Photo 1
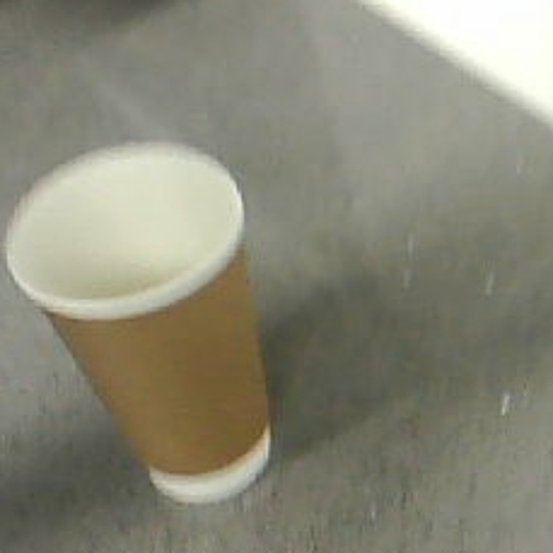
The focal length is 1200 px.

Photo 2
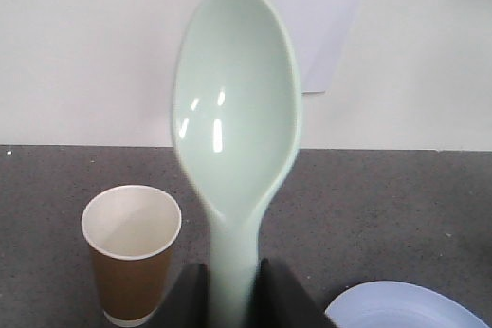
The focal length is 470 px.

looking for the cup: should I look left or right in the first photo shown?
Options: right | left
left
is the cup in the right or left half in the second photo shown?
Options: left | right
left
